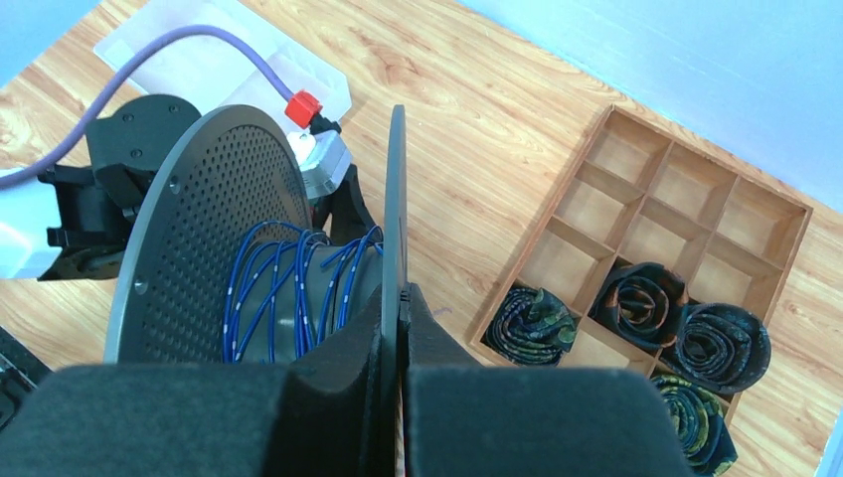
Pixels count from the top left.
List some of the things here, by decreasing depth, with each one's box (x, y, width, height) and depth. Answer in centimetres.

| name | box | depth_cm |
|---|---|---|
| white plastic tray | [93, 0, 258, 132] | 59.7 |
| wooden compartment box | [468, 106, 344, 271] | 51.0 |
| rolled dark patterned necktie | [590, 262, 99, 89] | 46.3 |
| rolled dark patterned necktie | [663, 303, 108, 91] | 45.8 |
| rolled dark patterned necktie | [484, 288, 93, 78] | 44.1 |
| rolled dark patterned necktie | [651, 375, 87, 102] | 43.4 |

